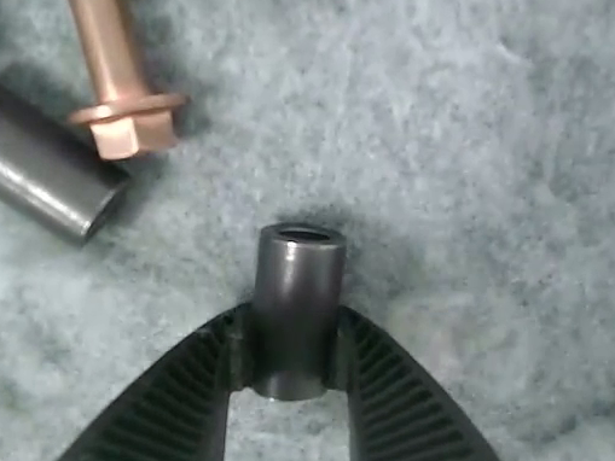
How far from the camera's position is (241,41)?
4.26 inches

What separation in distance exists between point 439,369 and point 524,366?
0.068 feet

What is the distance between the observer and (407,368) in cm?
10.1

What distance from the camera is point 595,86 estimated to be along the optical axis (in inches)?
4.43

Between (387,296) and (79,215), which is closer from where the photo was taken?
(79,215)

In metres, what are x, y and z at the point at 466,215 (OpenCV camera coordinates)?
(0.035, -0.003, 0.119)

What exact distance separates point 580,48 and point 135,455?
0.112 meters

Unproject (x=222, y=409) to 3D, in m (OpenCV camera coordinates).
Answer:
(-0.015, 0.033, 0.100)

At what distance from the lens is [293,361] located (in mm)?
108

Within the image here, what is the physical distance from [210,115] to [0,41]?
4.1cm

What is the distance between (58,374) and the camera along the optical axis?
0.406 ft

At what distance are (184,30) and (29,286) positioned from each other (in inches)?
2.47

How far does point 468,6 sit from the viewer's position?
10.8 centimetres

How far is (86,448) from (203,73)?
0.070m

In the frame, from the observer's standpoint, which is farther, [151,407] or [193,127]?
[193,127]

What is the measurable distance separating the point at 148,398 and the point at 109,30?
0.208 ft

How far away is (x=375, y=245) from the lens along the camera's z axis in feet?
0.394

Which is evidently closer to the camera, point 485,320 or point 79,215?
point 79,215

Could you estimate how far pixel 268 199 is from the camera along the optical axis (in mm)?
117

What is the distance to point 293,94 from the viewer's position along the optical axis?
11.1 centimetres

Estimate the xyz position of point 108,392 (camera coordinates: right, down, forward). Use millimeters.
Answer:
(-45, 37, 125)
